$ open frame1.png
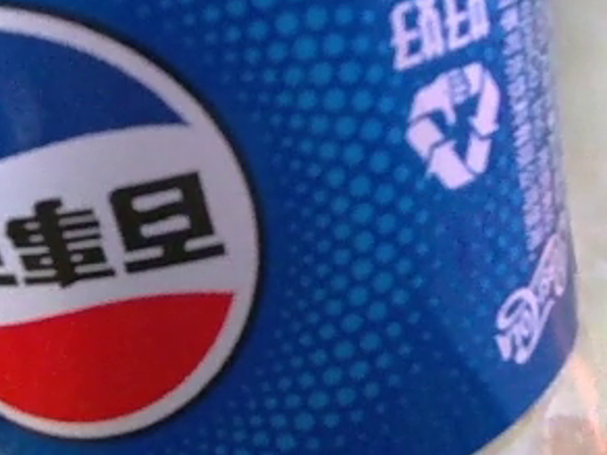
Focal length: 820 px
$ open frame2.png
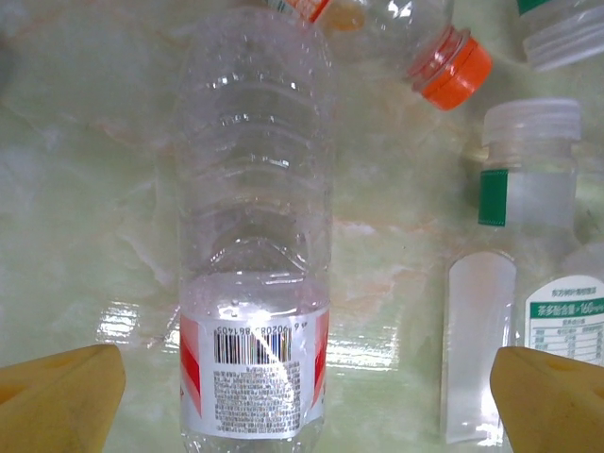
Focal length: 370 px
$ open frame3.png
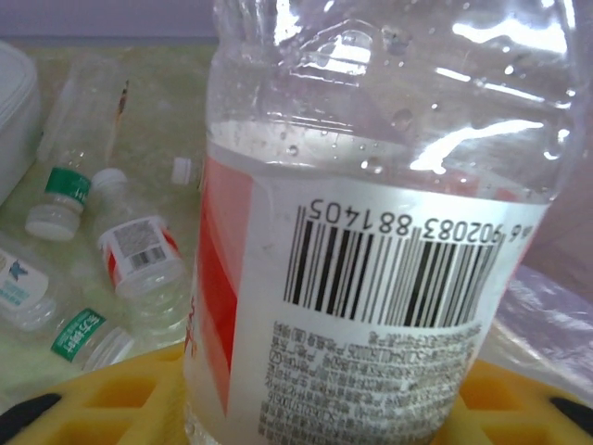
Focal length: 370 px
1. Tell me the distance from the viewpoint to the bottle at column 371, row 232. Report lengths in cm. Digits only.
4.9
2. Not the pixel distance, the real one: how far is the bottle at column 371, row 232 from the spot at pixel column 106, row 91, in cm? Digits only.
51.2
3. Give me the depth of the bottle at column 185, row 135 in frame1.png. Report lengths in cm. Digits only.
5.0
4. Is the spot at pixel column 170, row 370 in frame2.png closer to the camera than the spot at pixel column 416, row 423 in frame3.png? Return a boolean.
False
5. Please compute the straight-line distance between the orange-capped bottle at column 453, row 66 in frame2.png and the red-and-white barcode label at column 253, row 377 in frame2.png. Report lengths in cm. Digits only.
15.2
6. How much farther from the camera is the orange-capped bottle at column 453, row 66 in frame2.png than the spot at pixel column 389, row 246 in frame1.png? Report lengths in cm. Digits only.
10.3
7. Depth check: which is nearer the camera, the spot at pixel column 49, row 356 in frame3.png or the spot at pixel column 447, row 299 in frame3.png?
spot at pixel column 447, row 299 in frame3.png
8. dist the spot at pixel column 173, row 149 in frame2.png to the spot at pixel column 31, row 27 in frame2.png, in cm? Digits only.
7.7
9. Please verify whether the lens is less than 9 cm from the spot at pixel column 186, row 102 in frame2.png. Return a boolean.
False
